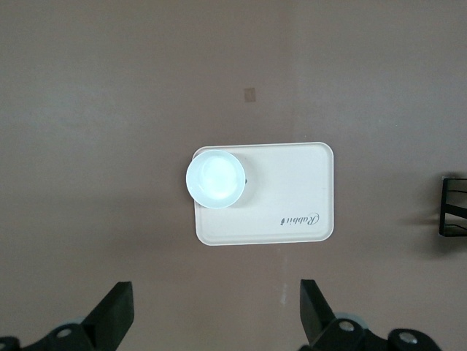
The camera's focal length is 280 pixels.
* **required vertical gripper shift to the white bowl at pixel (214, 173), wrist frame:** 3.4 centimeters up
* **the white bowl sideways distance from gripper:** 3.5 centimeters left
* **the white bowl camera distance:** 60.3 centimeters
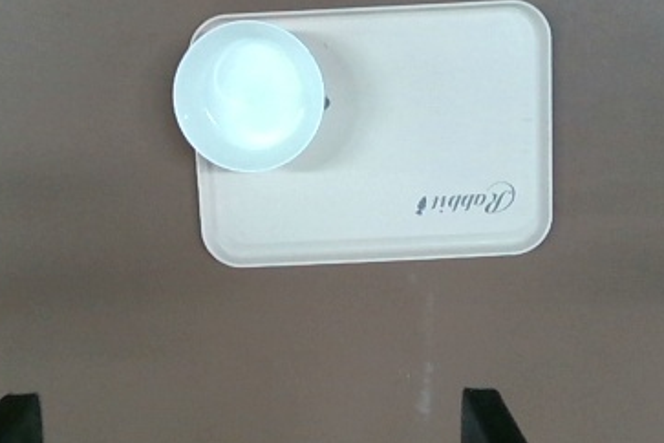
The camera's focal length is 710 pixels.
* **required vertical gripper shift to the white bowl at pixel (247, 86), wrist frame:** 6.5 centimeters up
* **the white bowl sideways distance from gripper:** 3.4 centimeters left
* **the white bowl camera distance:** 59.2 centimeters
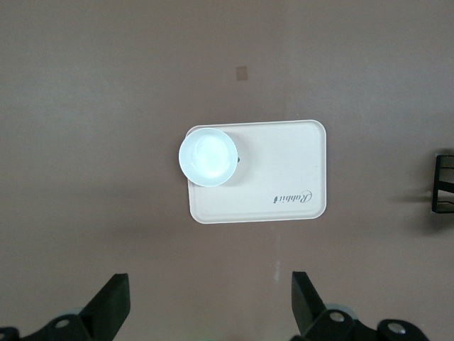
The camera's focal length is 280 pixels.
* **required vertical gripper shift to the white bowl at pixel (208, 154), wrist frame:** 6.5 centimeters up
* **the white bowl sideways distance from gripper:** 3.4 centimeters left
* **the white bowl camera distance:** 59.1 centimeters
